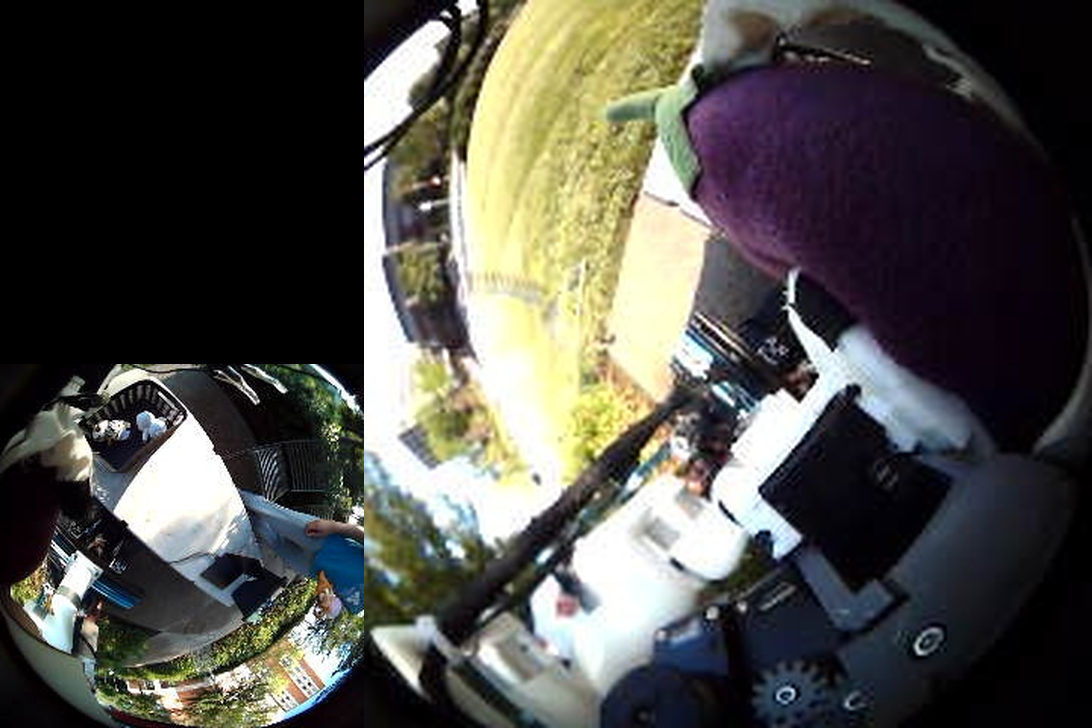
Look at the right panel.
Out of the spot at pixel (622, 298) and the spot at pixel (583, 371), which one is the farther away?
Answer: spot at pixel (583, 371)
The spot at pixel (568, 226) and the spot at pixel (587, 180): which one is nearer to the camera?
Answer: spot at pixel (587, 180)
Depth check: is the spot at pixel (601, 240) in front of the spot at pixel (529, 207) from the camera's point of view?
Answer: Yes
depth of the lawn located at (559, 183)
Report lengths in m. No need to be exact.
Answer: 1.4
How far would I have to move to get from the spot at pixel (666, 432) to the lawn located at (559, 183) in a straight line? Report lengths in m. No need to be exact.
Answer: 2.7
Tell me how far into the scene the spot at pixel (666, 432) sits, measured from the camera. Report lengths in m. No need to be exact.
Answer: 2.1
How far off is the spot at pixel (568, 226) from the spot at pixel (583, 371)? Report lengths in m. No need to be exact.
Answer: 1.7
